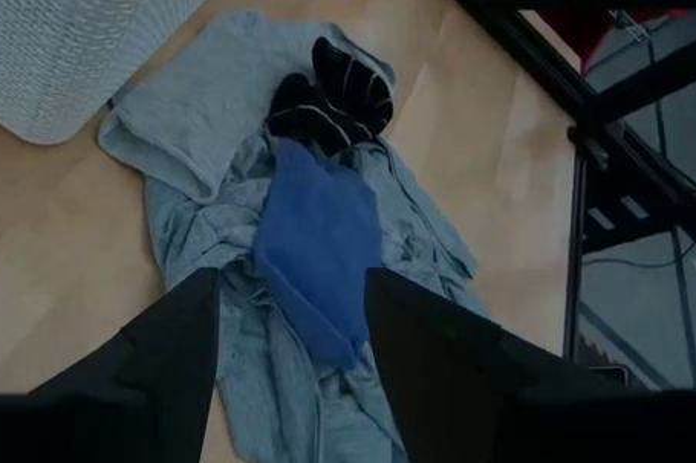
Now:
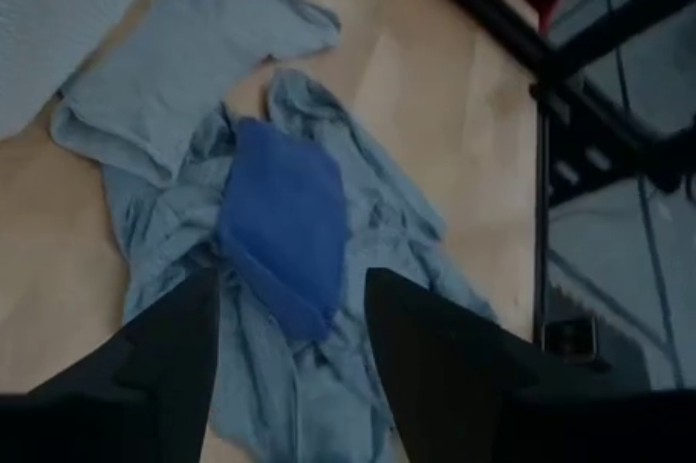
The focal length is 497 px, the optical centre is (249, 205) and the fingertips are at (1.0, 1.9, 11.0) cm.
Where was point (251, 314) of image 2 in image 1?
[280, 335]
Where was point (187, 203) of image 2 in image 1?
[225, 221]
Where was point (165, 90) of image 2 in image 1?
[211, 110]
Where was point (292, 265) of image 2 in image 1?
[323, 290]
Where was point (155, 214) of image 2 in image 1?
[193, 229]
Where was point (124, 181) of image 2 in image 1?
[165, 193]
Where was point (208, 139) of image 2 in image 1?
[249, 160]
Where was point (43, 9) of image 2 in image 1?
[113, 24]
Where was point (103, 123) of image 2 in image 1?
[150, 135]
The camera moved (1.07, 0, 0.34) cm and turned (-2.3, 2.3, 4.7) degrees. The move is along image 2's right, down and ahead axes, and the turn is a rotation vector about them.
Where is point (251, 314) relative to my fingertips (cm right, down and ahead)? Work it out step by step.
Same point in image 1: (280, 335)
Lens distortion: small
With the camera's turn undone = (280, 335) rotated by (2.3, -2.3, -4.7) degrees = (269, 312)
Disparity in x = 269 - 251 = 18 px
Pixels from centre = 269 - 249 = 20 px
Depth = (focal length * move right - pixels from centre * move ahead) / disparity = (497 * 1.07 - 20 * 0.34) / 18 = (531.79 - 6.8) / 18 = 524.99 / 18 = 29.2 cm
Right of the camera = (x - centre x) * depth / focal length = (251 - 249) * 29.2 / 497 = 0.1 cm
Down from the camera = (y - centre y) * depth / focal length = (314 - 205) * 29.2 / 497 = 6.4 cm
Offset = (right, down, depth) - fingertips = (0.1, 6.4, 29.2) - (1.0, 1.9, 11.0) = (-0.9, 4.5, 18.2) cm
Between the fingers? no
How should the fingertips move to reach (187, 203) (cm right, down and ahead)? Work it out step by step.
Same point in image 1: (225, 221)
Lens distortion: small
With the camera's turn undone = (225, 221) rotated by (2.3, -2.3, -4.7) degrees = (206, 204)
Disparity in x = 206 - 187 = 19 px
Pixels from centre = 206 - 249 = -43 px
Depth = (focal length * move right - pixels from centre * move ahead) / disparity = (497 * 1.07 - (-43) * 0.34) / 19 = (531.79 - (-14.62)) / 19 = 546.41 / 19 = 28.8 cm
Right of the camera = (x - centre x) * depth / focal length = (187 - 249) * 28.8 / 497 = -3.6 cm
Down from the camera = (y - centre y) * depth / focal length = (203 - 205) * 28.8 / 497 = -0.1 cm
Offset = (right, down, depth) - fingertips = (-3.6, -0.1, 28.8) - (1.0, 1.9, 11.0) = (-4.6, -2.0, 17.8) cm
Between the fingers? no
